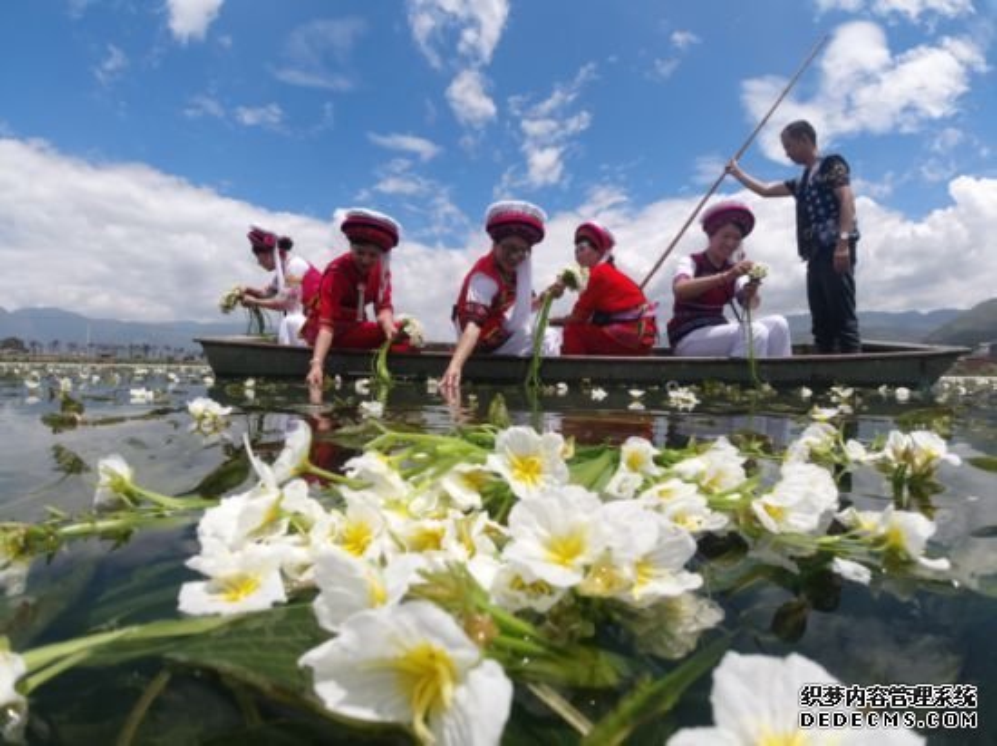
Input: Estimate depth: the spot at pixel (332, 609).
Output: ~1.25m
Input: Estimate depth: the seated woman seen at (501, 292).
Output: ~4.83m
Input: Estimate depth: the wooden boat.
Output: ~4.60m
